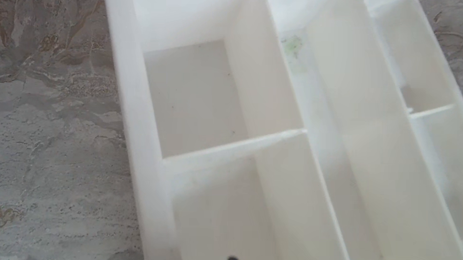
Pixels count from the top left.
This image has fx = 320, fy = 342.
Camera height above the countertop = 35.9 centimeters
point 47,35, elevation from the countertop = 0.0 centimeters
